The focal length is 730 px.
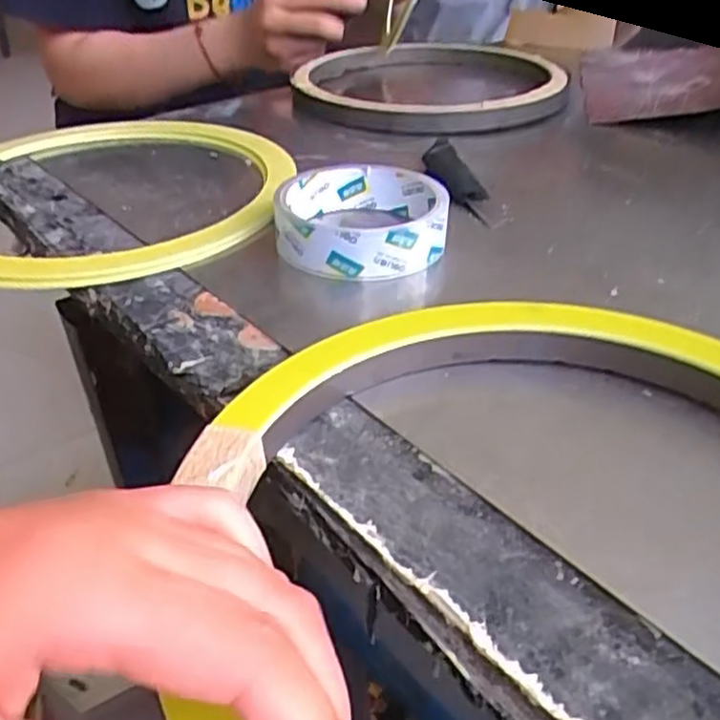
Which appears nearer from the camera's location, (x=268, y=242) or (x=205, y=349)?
(x=205, y=349)

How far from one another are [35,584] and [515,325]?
0.663 ft

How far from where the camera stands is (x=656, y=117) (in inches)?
21.14

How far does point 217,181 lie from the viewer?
423mm

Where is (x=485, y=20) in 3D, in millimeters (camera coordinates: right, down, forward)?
(208, -561, 1202)

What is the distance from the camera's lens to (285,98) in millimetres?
587

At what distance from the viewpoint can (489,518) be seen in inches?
8.97

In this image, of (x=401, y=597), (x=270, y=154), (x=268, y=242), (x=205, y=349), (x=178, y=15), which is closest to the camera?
(x=401, y=597)

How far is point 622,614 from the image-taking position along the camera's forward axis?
200 mm

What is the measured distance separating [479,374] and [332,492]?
0.089m

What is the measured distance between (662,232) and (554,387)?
0.151 meters

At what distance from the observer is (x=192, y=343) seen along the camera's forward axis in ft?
0.997

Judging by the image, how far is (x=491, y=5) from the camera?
3.767ft

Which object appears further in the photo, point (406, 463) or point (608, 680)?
point (406, 463)

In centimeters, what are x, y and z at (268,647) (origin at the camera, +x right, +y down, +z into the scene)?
(-1.8, 5.7, 14.4)

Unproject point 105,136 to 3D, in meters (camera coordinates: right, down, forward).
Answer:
(-0.176, -0.155, 0.504)

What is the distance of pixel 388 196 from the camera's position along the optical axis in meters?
0.399

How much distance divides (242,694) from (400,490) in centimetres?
10.7

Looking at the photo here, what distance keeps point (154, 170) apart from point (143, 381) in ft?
0.445

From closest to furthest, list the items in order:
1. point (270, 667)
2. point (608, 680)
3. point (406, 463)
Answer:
point (270, 667), point (608, 680), point (406, 463)

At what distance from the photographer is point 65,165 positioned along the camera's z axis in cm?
45.3

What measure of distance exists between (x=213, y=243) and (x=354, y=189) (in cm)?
8.3

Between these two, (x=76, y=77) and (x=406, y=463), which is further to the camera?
(x=76, y=77)
